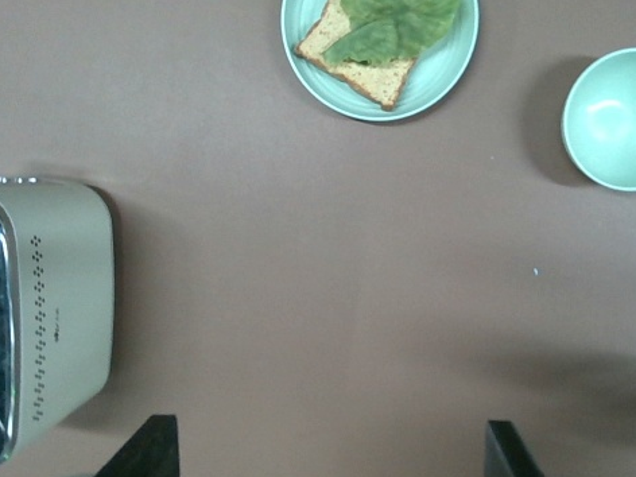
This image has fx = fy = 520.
To land the fingertips on the toaster located at (20, 245), translate the gripper 0.28 m left, 0.04 m up and 0.27 m forward.
